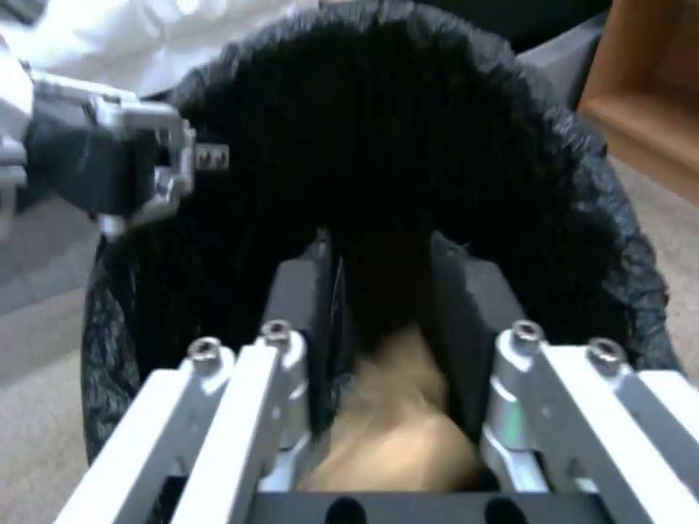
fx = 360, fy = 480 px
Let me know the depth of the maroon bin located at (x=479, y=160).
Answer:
Not visible.
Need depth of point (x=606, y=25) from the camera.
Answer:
80.6 cm.
